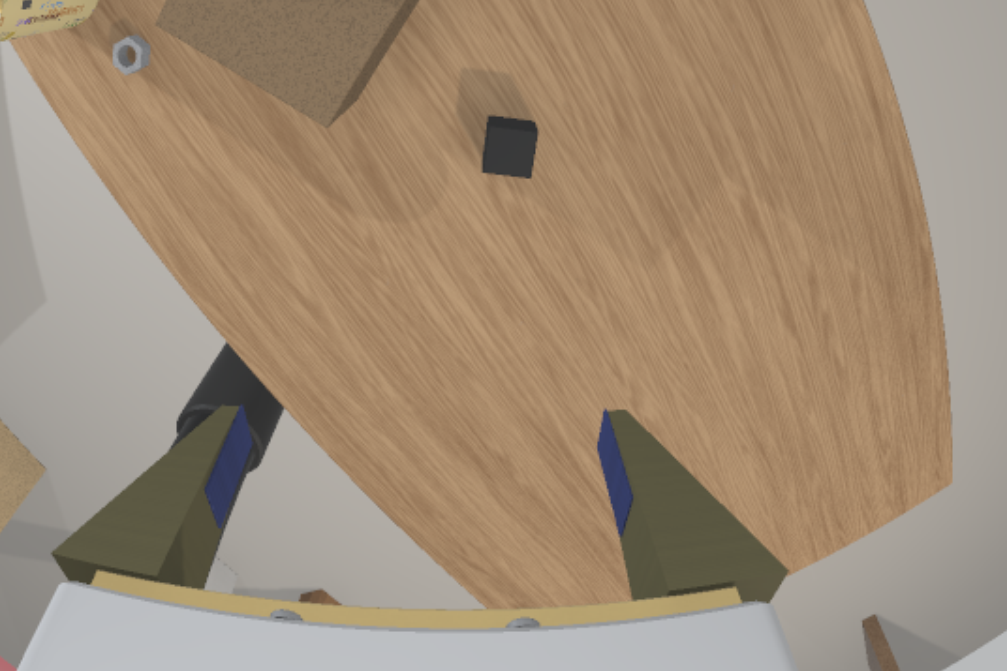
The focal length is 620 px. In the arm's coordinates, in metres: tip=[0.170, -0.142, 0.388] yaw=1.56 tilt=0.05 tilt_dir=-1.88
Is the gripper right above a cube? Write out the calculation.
Cube: at (510, 147)
Going straight down, the gripper lands at: (464, 119)
Error right in the image ≈ 0.030 m
Error up in the image ≈ -0.012 m
Image right, in the arm's axes = (cos(yaw), sin(yaw)) = (cos(1.56), sin(1.56)) = (0.011, 1.000)
Image up, in the arm's axes = (-sin(yaw), cos(yaw)) = (-1.000, 0.011)
Move = error right × image right + error up × image up = 0.030 × (0.011, 1.000) + (-0.012) × (-1.000, 0.011) = (0.012, 0.030) m
Target = tip + move = (0.170, -0.142) + (0.012, 0.030) = (0.182, -0.112) m
Length of the move = √(0.012² + 0.030²) = 0.032 m
Lined up (within 0.02 m)? 0.032 ≥ 0.02, so no
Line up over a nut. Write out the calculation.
Nut: at (123, 55)
Going straight down, the gripper lands at: (464, 119)
Error right in the image ≈ -0.257 m
Error up in the image ≈ 0.058 m
Image right, in the arm's axes = (cos(yaw), sin(yaw)) = (cos(1.56), sin(1.56)) = (0.011, 1.000)
Image up, in the arm's axes = (-sin(yaw), cos(yaw)) = (-1.000, 0.011)
Move = error right × image right + error up × image up = -0.257 × (0.011, 1.000) + 0.058 × (-1.000, 0.011) = (-0.061, -0.256) m
Target = tip + move = (0.170, -0.142) + (-0.061, -0.256) = (0.109, -0.398) m
Length of the move = √((-0.061)² + (-0.256)²) = 0.263 m
Lined up to begin with (within 0.02 m)? 0.263 ≥ 0.02, so no
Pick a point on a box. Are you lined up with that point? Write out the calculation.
Box: at (346, 19)
Going straight down, the gripper lands at: (464, 119)
Error right in the image ≈ -0.061 m
Error up in the image ≈ 0.074 m
Image right, in the arm's axes = (cos(yaw), sin(yaw)) = (cos(1.56), sin(1.56)) = (0.011, 1.000)
Image up, in the arm's axes = (-sin(yaw), cos(yaw)) = (-1.000, 0.011)
Move = error right × image right + error up × image up = -0.061 × (0.011, 1.000) + 0.074 × (-1.000, 0.011) = (-0.075, -0.060) m
Target = tip + move = (0.170, -0.142) + (-0.075, -0.060) = (0.095, -0.202) m
Length of the move = √((-0.075)² + (-0.060)²) = 0.096 m
Lined up (within 0.02 m)? 0.096 ≥ 0.02, so no
